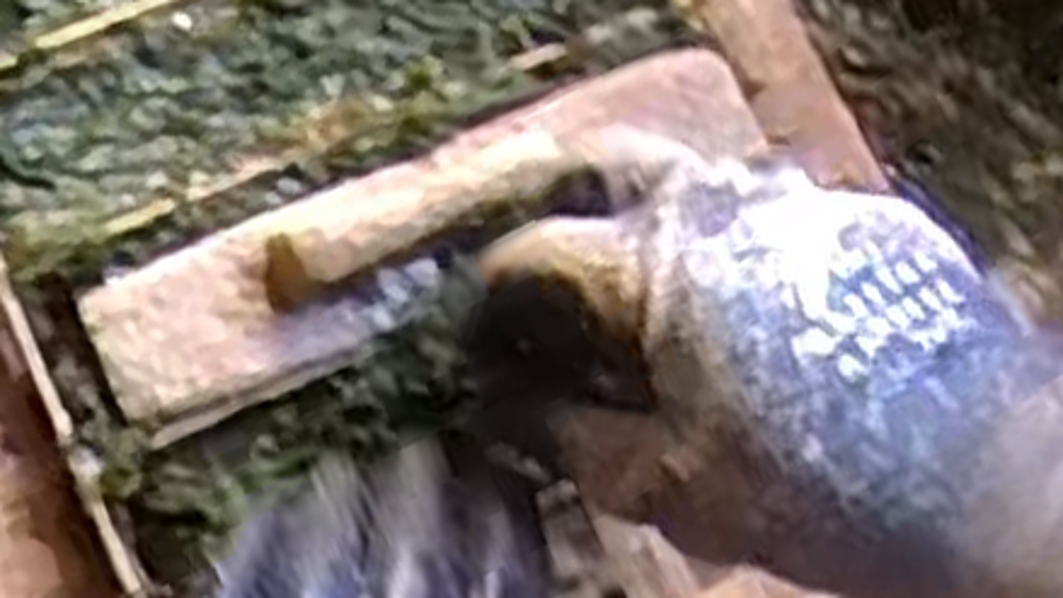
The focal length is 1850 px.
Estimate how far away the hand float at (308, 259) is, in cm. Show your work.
Edge pixels: (106, 375), (746, 98)
True size ≈ 20.1 cm
Size in the image = √((746 - 106)² + (375 - 98)²) = 697 px
Depth = focal length × true size / size in the image = 1850 × 20.1 / 697 = 53.4 cm
